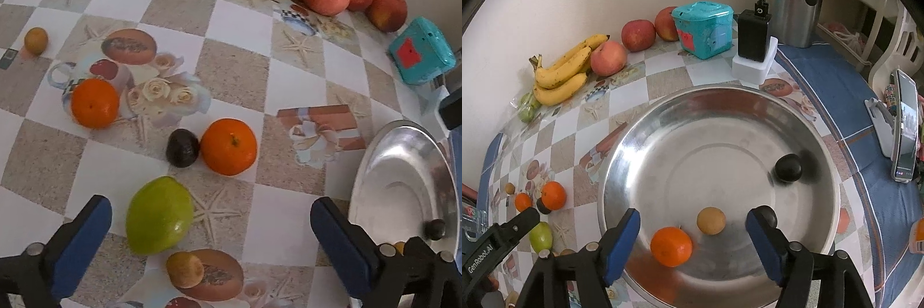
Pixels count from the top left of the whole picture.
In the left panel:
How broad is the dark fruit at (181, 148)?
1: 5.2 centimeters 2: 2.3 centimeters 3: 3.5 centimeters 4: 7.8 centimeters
2: 2.3 centimeters
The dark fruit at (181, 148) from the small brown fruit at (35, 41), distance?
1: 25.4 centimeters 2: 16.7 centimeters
2: 16.7 centimeters
